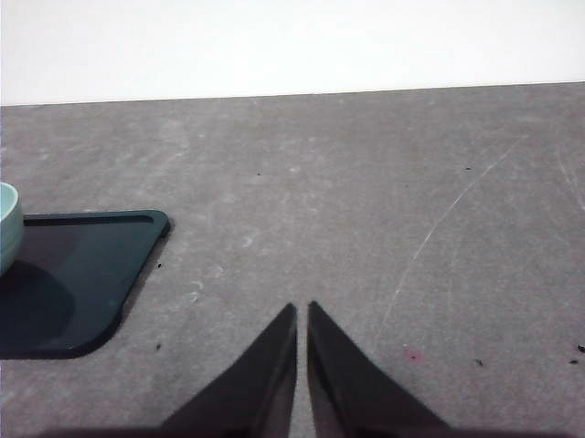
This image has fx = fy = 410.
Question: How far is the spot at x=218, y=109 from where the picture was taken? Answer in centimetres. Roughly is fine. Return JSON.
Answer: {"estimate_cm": 64}

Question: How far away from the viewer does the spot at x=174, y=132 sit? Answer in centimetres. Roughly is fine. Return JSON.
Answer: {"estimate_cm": 57}

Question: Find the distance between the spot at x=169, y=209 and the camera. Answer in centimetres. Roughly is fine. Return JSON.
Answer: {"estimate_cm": 40}

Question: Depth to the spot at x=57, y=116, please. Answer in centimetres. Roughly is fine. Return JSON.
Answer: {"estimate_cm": 65}

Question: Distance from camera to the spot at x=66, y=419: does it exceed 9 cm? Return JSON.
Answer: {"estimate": true}

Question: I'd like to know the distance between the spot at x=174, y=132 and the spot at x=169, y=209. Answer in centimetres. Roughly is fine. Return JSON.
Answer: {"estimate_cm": 21}

